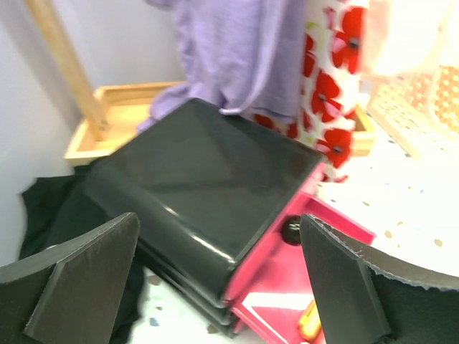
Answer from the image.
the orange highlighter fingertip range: 194 millimetres
